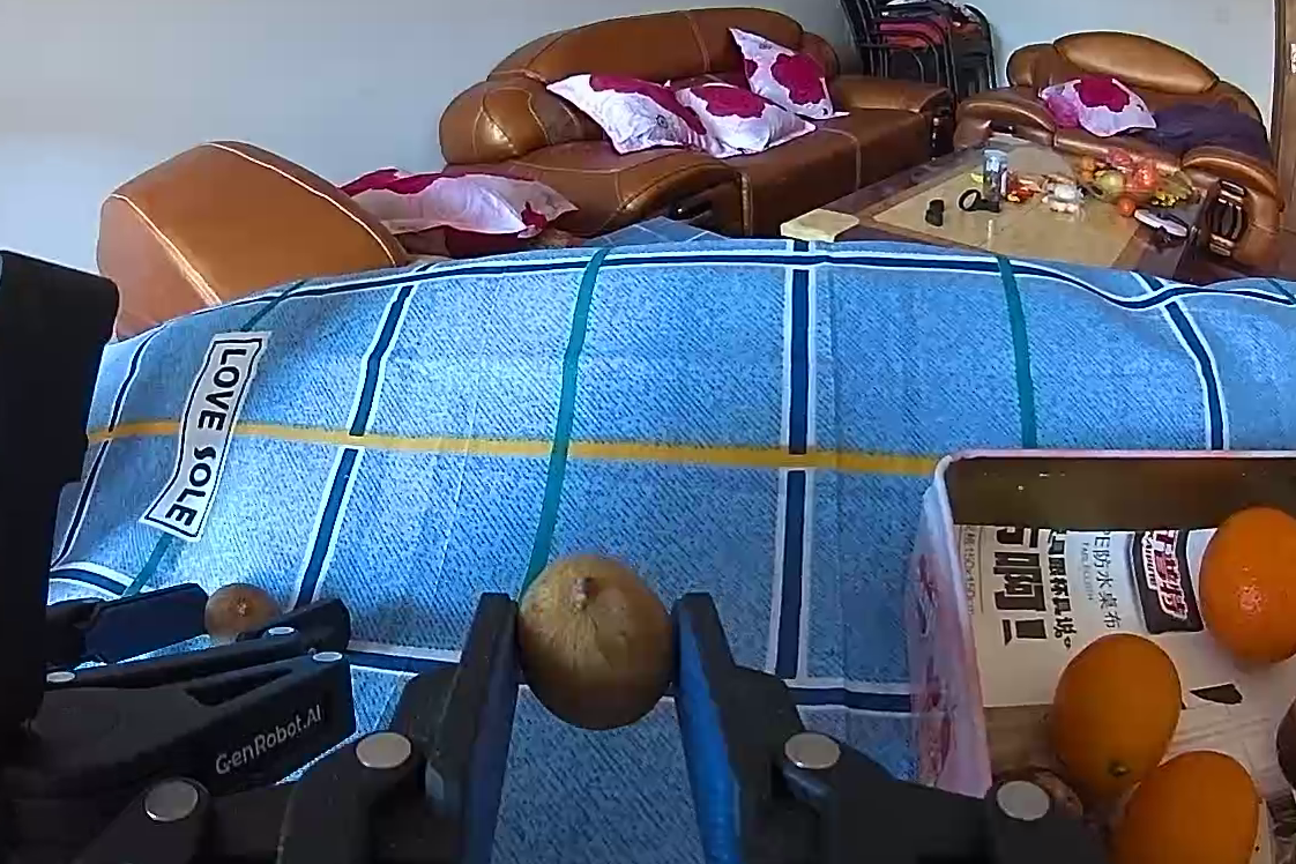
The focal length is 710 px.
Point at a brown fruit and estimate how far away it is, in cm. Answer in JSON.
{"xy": [594, 641], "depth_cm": 10.6}
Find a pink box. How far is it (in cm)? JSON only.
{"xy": [944, 618], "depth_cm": 13.6}
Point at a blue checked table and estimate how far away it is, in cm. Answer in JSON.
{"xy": [695, 387], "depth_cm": 23.4}
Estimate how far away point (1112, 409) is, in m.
0.190
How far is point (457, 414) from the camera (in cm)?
25.1
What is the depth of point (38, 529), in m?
0.089
